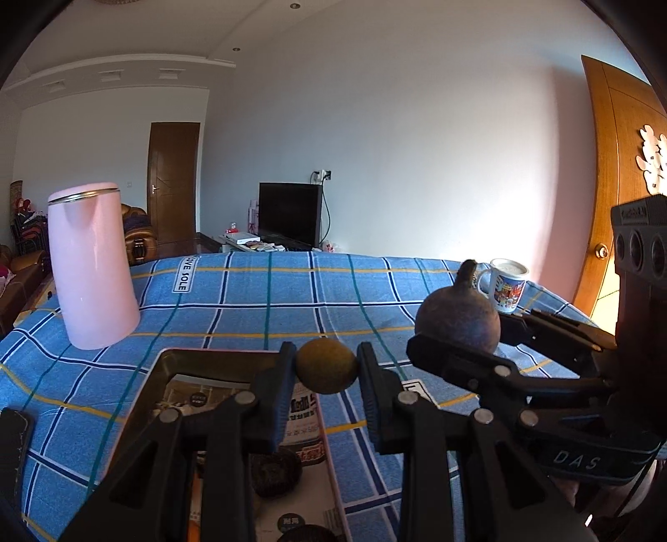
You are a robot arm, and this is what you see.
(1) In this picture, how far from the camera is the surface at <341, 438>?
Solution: I'd estimate 19 cm.
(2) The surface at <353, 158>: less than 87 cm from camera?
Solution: No
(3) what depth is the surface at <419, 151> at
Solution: 121 cm or so.
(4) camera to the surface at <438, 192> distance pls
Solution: Roughly 120 cm from the viewpoint.
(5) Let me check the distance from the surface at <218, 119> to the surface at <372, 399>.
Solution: I get 409 cm.
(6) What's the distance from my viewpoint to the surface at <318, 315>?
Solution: I'd estimate 39 cm.
